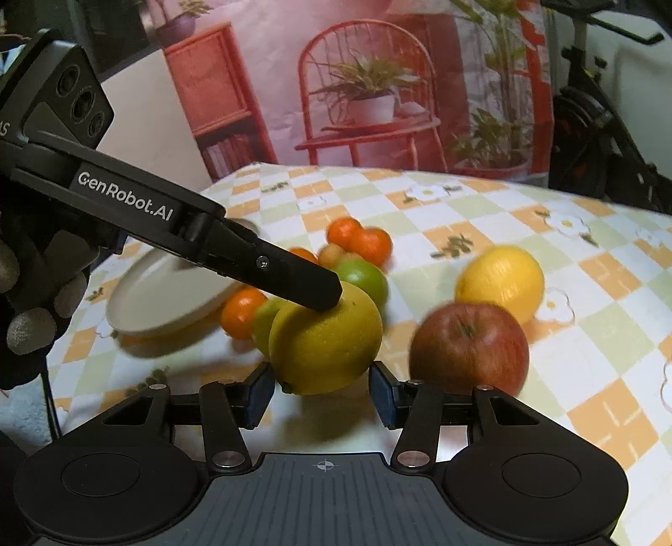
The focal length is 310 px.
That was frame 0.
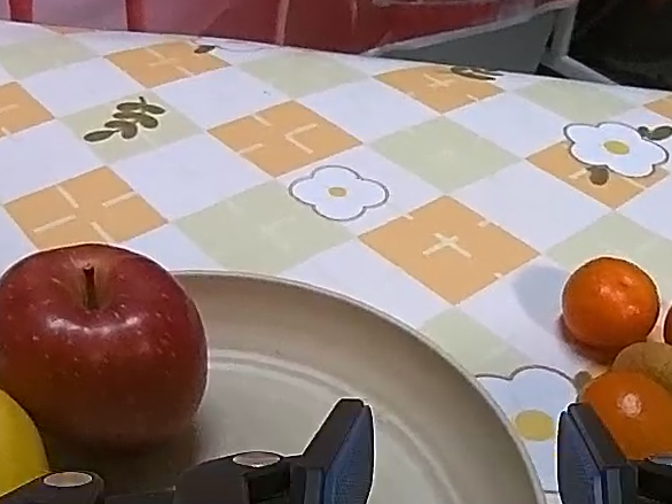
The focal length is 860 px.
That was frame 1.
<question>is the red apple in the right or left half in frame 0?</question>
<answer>Right.</answer>
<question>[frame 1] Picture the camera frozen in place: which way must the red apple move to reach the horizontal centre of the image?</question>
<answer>Right.</answer>
